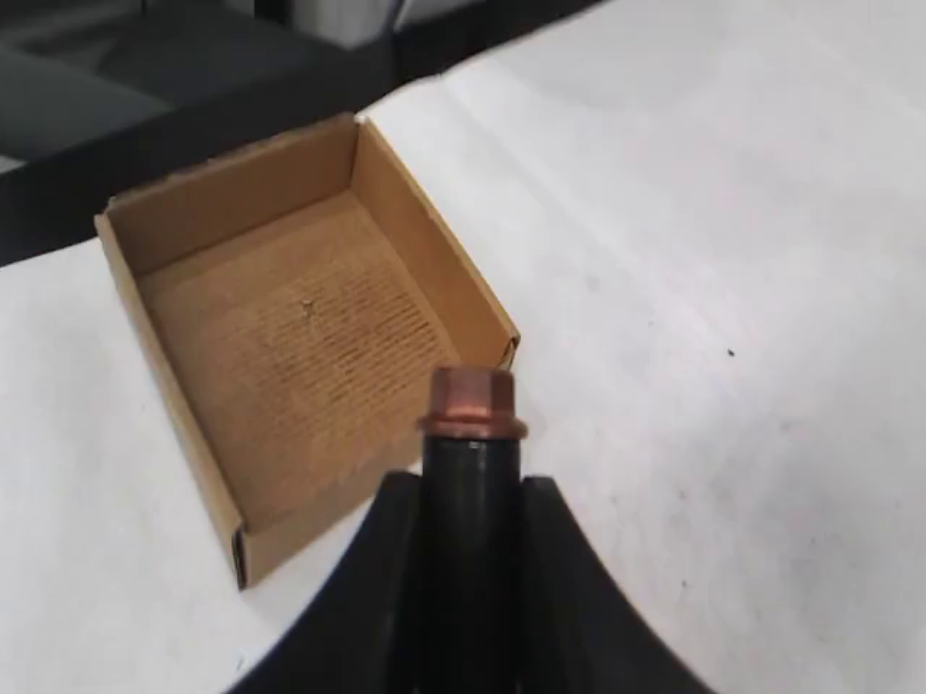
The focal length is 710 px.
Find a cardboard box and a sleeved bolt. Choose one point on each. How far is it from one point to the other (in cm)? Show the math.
Cardboard box: pixel (290, 331), depth ≈ 33.0 cm
Sleeved bolt: pixel (472, 412), depth ≈ 11.2 cm
Difference across the image ≈ 8.2 cm
Depth difference = 33.0 - 11.2 = 21.8 cm
Distance = √(difference across the image² + depth difference²) = √(8.2² + 21.8²) = 23.3 cm
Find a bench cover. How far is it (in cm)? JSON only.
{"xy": [725, 219], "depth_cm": 43.7}
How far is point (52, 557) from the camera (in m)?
0.26
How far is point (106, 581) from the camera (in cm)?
25.4
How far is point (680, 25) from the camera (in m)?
0.58
